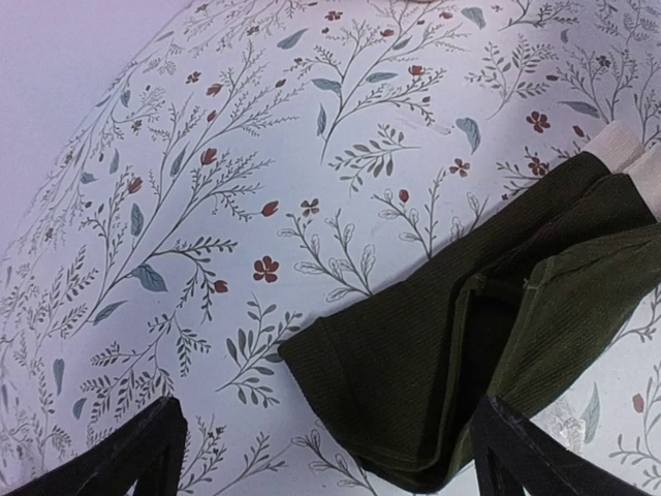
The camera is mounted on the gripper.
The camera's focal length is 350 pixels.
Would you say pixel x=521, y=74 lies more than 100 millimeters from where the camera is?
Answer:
yes
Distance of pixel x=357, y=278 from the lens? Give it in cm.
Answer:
Maybe 18.9 centimeters.
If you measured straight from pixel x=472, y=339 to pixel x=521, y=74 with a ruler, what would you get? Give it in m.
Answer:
roughly 0.188 meters
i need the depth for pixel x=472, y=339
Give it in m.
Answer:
The depth is 0.157 meters.
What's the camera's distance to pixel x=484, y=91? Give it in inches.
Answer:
That's 8.3 inches.
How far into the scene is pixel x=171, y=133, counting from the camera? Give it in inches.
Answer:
Approximately 10.6 inches.
